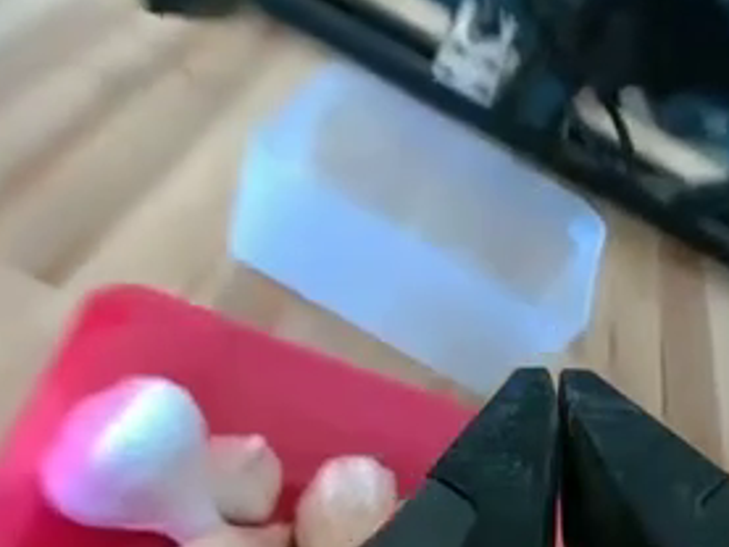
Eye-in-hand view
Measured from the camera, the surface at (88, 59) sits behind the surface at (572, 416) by 42.9 cm.
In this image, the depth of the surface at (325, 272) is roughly 43.1 cm.
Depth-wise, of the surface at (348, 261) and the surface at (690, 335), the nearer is the surface at (348, 261).
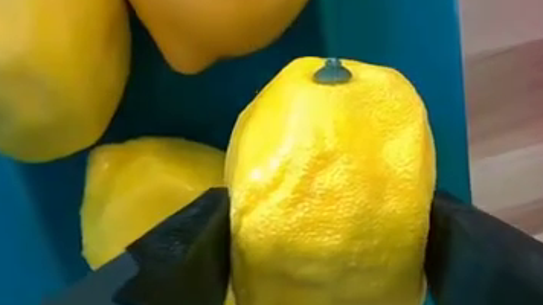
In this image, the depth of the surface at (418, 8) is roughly 17.0 cm.
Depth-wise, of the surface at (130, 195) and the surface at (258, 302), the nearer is the surface at (258, 302).
